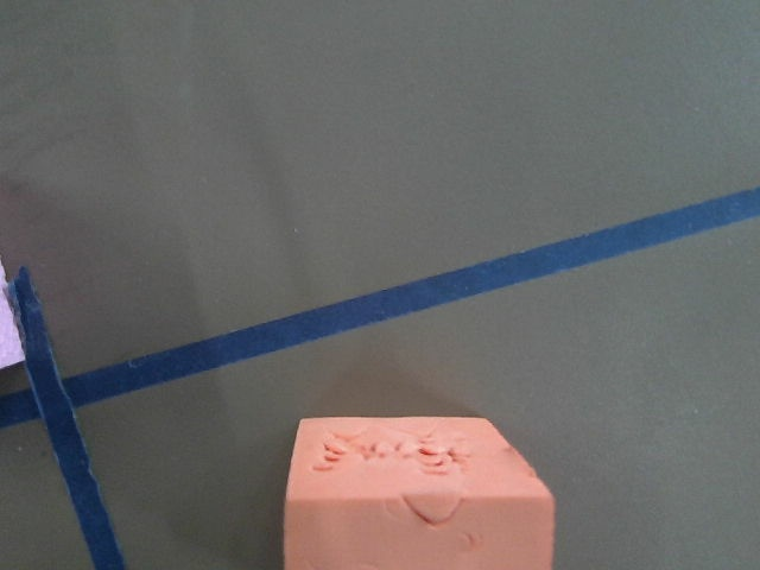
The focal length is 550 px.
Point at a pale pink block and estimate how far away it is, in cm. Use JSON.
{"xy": [392, 493], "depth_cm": 12.3}
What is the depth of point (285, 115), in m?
0.171
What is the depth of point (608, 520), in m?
0.190
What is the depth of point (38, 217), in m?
0.166
